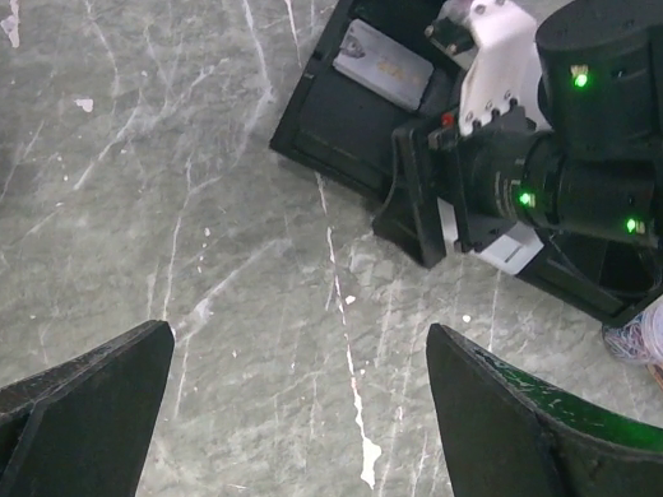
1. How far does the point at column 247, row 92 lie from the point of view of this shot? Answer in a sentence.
The point at column 247, row 92 has a depth from the camera of 0.432 m.
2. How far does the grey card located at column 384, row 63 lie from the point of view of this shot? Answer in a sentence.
The grey card located at column 384, row 63 has a depth from the camera of 0.453 m.
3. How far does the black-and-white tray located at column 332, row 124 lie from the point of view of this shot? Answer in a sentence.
The black-and-white tray located at column 332, row 124 has a depth from the camera of 0.430 m.
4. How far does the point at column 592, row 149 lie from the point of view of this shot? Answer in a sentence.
The point at column 592, row 149 has a depth from the camera of 0.242 m.
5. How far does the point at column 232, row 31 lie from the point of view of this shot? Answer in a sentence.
The point at column 232, row 31 has a depth from the camera of 0.441 m.
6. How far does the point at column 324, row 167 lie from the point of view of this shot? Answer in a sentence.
The point at column 324, row 167 has a depth from the camera of 0.411 m.
